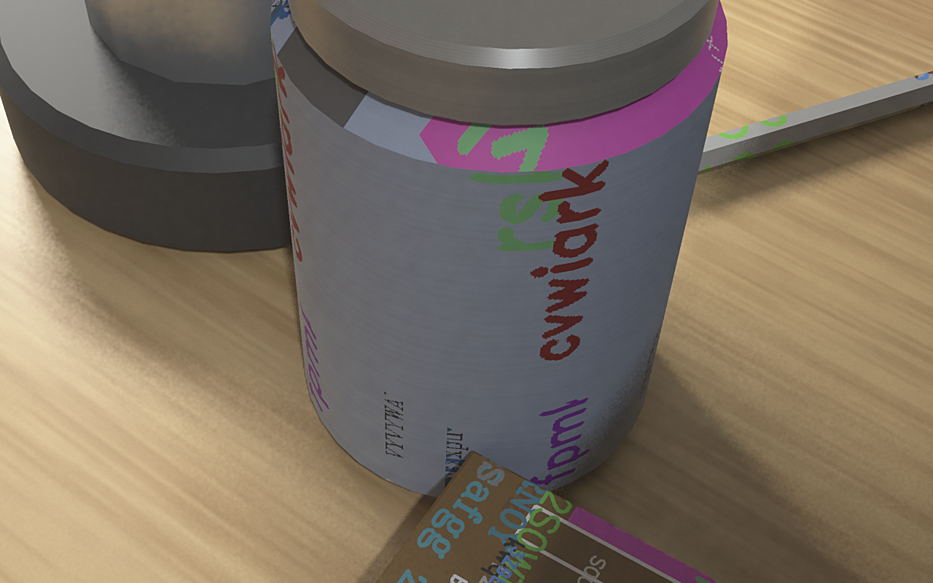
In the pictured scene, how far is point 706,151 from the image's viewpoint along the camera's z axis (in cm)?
34.6

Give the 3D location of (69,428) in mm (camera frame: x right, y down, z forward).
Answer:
(-89, 31, 293)

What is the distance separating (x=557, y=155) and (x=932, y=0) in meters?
0.253

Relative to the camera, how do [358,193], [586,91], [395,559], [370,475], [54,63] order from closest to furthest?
[586,91], [358,193], [395,559], [370,475], [54,63]

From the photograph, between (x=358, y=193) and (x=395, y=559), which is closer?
(x=358, y=193)

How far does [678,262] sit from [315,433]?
10.4 centimetres

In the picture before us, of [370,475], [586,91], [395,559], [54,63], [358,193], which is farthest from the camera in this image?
[54,63]

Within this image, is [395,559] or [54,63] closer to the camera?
[395,559]

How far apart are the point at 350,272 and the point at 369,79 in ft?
0.147

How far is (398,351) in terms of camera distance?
243 mm

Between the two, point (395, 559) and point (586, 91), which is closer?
point (586, 91)

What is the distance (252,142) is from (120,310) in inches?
2.09

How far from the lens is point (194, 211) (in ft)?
1.028

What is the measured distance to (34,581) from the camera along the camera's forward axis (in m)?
0.268

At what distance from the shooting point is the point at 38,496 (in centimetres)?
28.1

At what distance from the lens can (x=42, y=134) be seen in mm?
314

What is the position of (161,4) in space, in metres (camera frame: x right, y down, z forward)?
(-0.070, -0.066, 0.300)

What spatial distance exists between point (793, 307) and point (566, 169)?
0.453 ft

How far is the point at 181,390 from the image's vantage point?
301 mm

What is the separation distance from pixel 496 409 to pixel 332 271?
0.042 m

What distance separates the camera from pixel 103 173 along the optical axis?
311mm

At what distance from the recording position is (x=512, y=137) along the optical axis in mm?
202

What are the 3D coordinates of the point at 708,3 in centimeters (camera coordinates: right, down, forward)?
(3.8, -4.5, 20.4)
